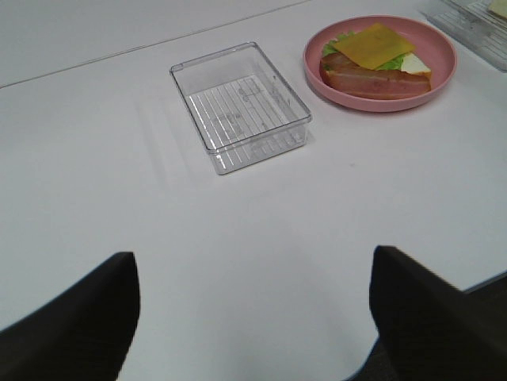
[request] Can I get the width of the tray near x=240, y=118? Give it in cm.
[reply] ~13.7 cm
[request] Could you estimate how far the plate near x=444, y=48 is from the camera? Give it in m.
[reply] ~0.560 m
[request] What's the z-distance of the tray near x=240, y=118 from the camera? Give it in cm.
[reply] ~54.2 cm
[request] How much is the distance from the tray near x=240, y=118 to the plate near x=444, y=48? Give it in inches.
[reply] ~12.1 in
